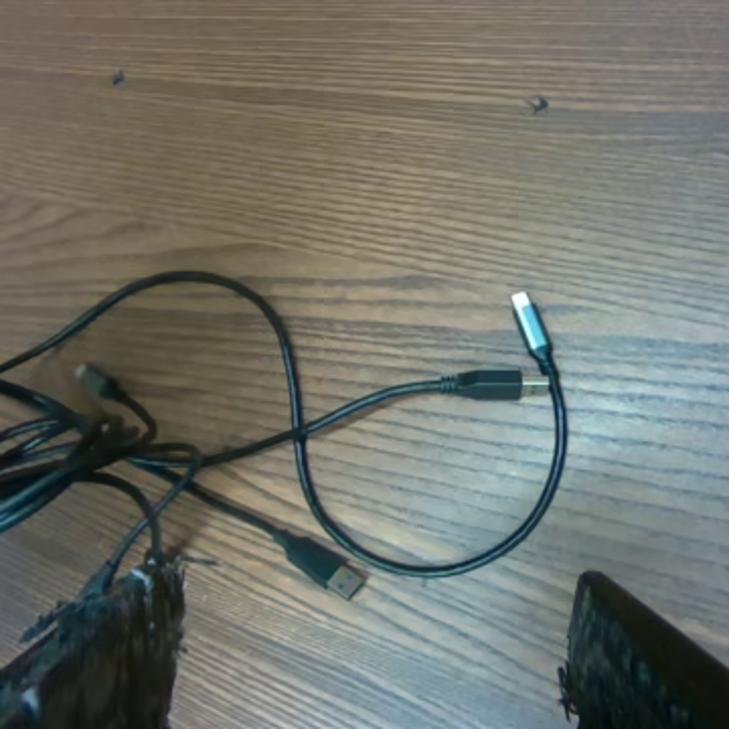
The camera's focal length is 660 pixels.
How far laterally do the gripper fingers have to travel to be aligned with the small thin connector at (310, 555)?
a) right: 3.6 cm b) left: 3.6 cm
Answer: b
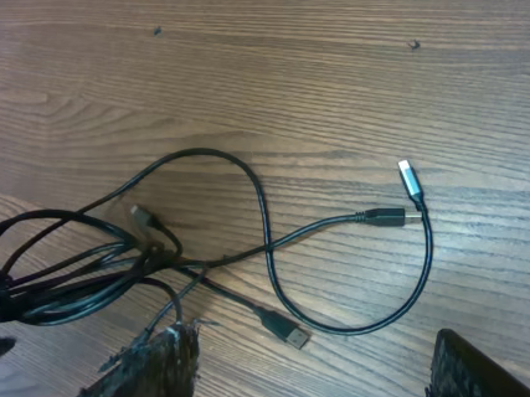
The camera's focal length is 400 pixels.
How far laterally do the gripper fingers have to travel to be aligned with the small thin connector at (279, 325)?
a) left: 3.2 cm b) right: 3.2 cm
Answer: a
